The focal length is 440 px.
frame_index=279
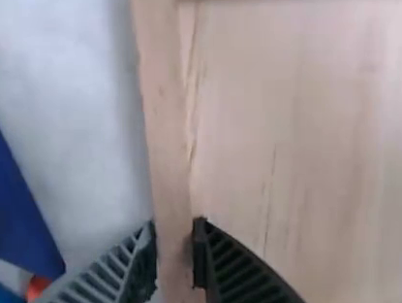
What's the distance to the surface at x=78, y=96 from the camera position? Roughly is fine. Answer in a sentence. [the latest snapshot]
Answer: The distance between the lens and the surface at x=78, y=96 is 11 centimetres.
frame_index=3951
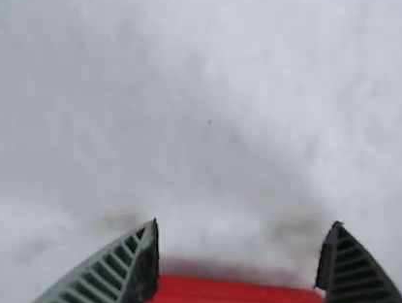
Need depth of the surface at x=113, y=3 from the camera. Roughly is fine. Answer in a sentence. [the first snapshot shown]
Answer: By my estimate, the surface at x=113, y=3 is 10 centimetres from the camera.
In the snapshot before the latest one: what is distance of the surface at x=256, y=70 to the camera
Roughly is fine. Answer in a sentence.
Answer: Looking through the camera, the surface at x=256, y=70 is about 11 centimetres away.
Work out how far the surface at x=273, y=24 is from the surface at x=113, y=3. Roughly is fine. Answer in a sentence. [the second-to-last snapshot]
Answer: The real-world distance between the surface at x=273, y=24 and the surface at x=113, y=3 is approximately 4 centimetres.
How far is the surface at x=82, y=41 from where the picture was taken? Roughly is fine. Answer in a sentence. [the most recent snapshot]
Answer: The picture puts the surface at x=82, y=41 at a depth of 11 centimetres.
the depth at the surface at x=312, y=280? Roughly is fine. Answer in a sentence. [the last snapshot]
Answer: The surface at x=312, y=280 lies at roughly 13 centimetres from the camera.
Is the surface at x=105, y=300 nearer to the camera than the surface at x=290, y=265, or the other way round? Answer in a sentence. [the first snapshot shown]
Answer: Between the surface at x=290, y=265 and the surface at x=105, y=300, the lens is nearest to the surface at x=105, y=300.
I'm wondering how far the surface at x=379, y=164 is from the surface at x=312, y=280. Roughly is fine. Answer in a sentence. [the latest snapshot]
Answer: The Euclidean distance from the surface at x=312, y=280 to the surface at x=379, y=164 measures 4 centimetres.
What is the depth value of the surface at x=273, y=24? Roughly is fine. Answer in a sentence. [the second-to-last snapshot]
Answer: The picture puts the surface at x=273, y=24 at a depth of 11 centimetres.
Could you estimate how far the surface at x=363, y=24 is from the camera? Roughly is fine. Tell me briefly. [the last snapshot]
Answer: The surface at x=363, y=24 sits 11 centimetres from the camera.
